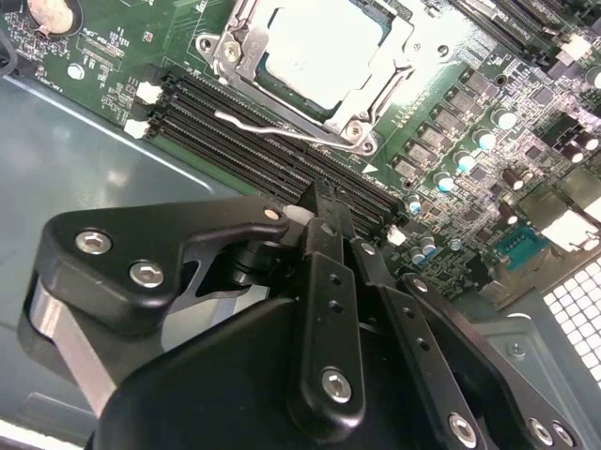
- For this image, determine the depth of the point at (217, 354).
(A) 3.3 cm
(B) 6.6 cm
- B
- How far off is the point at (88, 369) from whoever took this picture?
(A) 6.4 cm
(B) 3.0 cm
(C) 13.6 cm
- A
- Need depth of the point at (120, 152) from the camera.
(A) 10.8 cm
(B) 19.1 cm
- B
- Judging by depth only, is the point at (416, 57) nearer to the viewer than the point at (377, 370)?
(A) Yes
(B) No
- B
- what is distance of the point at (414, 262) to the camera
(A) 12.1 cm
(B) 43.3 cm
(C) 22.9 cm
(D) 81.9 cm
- C
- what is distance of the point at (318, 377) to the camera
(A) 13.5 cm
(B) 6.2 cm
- B
